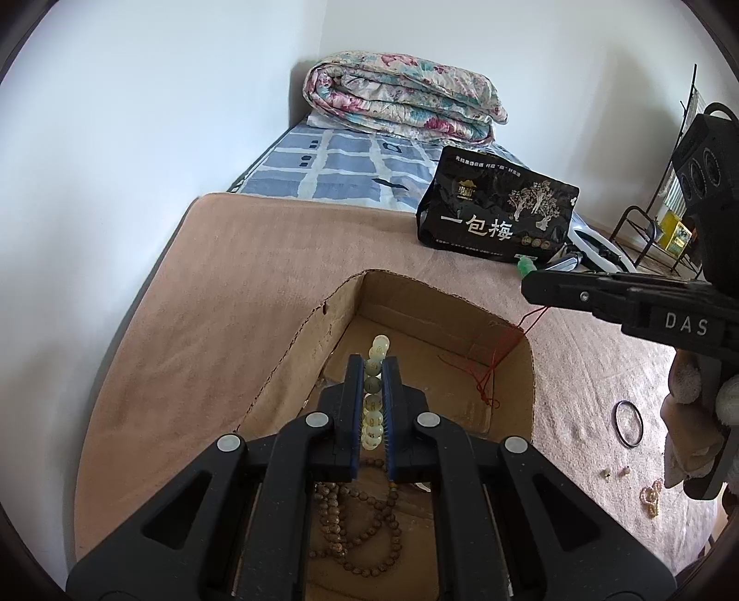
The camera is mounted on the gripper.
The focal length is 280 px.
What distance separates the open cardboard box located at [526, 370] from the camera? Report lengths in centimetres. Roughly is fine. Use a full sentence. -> The scene depth at the open cardboard box located at [526, 370] is 20 centimeters.
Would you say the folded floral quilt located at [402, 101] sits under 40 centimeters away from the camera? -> no
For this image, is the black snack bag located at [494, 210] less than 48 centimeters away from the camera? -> yes
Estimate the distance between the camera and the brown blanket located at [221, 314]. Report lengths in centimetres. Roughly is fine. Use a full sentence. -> From where the picture was taken, the brown blanket located at [221, 314] is about 26 centimeters away.
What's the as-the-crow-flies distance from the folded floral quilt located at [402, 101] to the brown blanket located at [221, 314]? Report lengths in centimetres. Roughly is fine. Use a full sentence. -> The distance separating the folded floral quilt located at [402, 101] and the brown blanket located at [221, 314] is roughly 92 centimeters.
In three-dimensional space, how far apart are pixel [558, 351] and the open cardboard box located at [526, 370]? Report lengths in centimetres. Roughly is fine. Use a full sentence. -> A string stretched from pixel [558, 351] to the open cardboard box located at [526, 370] would measure 15 centimeters.
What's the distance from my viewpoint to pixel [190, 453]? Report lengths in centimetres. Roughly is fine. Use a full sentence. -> The distance between the lens and pixel [190, 453] is 16 centimeters.
